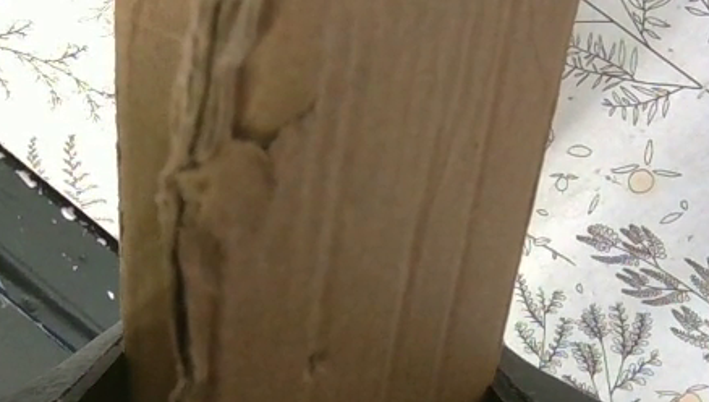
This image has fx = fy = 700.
(1) The spot at pixel (7, 112): more than 100 mm from the lens or not? (Y/N)
Solution: Y
(2) Q: distance between the spot at pixel (554, 334) and the spot at pixel (429, 101), in mm?
Solution: roughly 239 mm
(3) Need depth of the spot at pixel (473, 341) from the camera. Report lengths in mm.
Solution: roughly 97 mm
(4) Out of the spot at pixel (554, 334) and the spot at pixel (449, 287), which is closer in?
Solution: the spot at pixel (449, 287)
(5) Where along the depth axis is the spot at pixel (429, 101), counting from the camera, in mm?
Solution: roughly 81 mm
(6) I want to know how far the spot at pixel (219, 169) is from the camera. Report lengths in mm.
Solution: roughly 76 mm
(7) Distance between the spot at pixel (473, 341) and the spot at pixel (505, 183) please
Report lengths in mm.
Solution: roughly 22 mm
